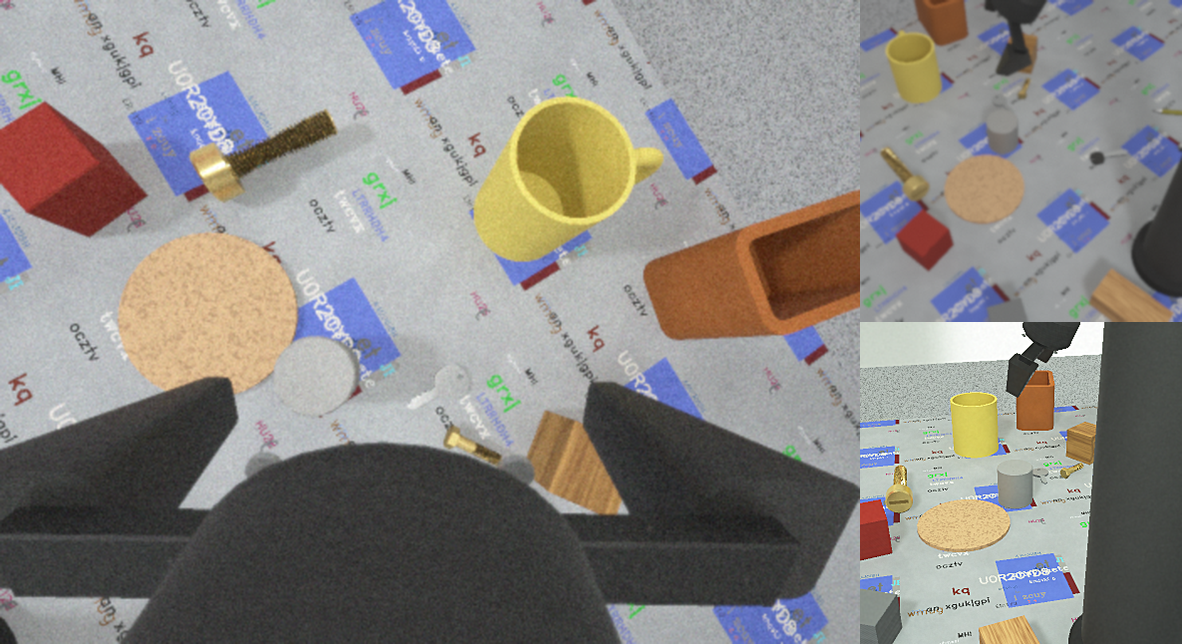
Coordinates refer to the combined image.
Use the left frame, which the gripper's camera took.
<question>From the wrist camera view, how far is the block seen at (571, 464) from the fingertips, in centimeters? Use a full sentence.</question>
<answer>Measured from the fingertips, the block seen at (571, 464) is 14.5 centimeters away.</answer>
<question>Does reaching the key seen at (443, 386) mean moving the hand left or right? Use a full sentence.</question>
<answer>Aligning the TCP with the key seen at (443, 386) requires a shift to the right.</answer>
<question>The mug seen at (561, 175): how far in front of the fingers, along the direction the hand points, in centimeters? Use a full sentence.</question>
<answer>The forward offset of the mug seen at (561, 175) from the gripper's fingertips along the gripper's pointing direction is 17.5 centimeters.</answer>
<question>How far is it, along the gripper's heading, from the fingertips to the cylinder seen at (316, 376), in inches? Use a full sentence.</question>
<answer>The axial distance from the jaws to the cylinder seen at (316, 376) is 3.2 inches.</answer>
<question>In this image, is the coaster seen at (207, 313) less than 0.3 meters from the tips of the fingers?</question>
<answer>yes</answer>
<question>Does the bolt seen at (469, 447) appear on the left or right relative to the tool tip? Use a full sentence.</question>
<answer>The lateral correction needed for the bolt seen at (469, 447) is to the right.</answer>
